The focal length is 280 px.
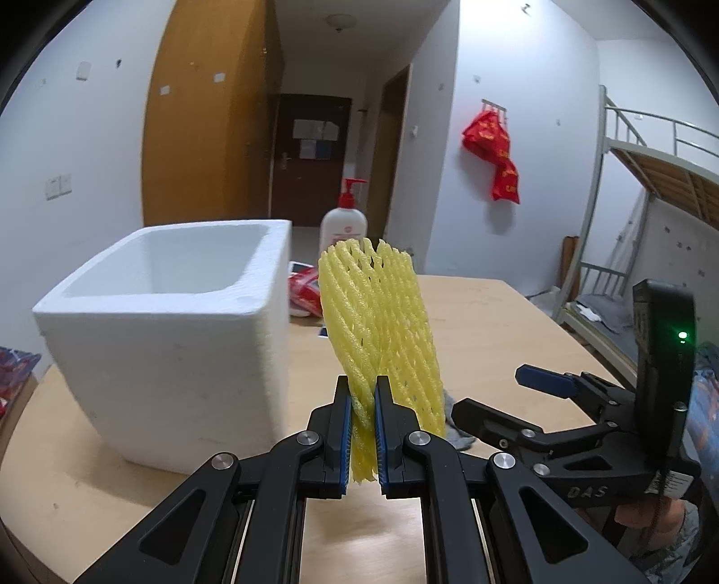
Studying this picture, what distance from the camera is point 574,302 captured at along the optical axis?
1336mm

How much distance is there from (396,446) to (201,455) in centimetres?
15.7

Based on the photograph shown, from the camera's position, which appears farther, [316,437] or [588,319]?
[588,319]

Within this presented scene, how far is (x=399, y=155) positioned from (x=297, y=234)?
193.2 centimetres

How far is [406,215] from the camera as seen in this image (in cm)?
202.1

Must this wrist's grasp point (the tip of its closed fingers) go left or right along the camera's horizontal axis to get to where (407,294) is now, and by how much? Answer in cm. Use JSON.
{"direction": "right", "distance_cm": 2.4}

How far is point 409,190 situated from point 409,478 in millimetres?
2142

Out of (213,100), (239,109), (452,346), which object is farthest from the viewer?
(239,109)

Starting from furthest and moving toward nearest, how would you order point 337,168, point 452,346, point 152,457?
point 337,168 → point 452,346 → point 152,457

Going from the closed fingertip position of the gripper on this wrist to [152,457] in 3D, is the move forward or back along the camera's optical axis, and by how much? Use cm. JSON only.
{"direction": "forward", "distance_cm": 2.2}

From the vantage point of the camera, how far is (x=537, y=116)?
4.289 feet

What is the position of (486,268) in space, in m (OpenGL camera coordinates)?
(0.925, 0.323, -1.872)

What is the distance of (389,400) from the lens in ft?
0.329

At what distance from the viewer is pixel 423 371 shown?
13.0 cm

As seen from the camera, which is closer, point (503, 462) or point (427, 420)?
point (503, 462)

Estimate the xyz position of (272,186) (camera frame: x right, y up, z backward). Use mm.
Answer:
(-1300, 1851, -3601)

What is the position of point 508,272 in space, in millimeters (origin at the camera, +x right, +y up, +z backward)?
(1154, 316, -1930)

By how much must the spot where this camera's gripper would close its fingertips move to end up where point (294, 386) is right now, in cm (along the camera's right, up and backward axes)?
(-7.2, -4.5, -15.8)

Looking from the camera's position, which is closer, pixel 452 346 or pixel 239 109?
pixel 452 346

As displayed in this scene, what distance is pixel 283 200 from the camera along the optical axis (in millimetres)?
3745

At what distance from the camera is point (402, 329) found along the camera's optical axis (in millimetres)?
132

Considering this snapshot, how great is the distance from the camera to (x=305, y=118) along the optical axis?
3180 mm

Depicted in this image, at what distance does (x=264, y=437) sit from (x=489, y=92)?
2.018 metres

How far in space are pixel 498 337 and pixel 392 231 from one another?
2.009 metres

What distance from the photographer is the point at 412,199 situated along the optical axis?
1.889 metres

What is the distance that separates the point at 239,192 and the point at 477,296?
1882mm

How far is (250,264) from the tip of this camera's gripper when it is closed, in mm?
91
